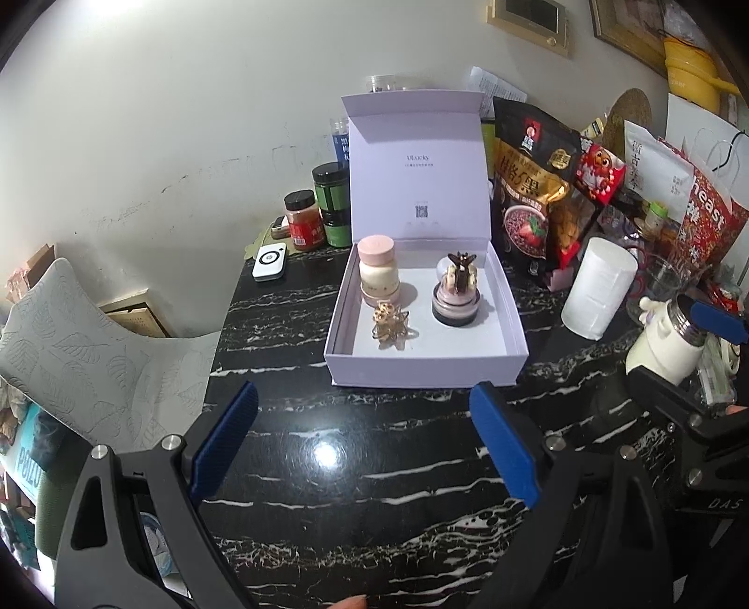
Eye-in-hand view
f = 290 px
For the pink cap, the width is 0.047 m.
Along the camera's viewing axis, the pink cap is 0.378 m out.
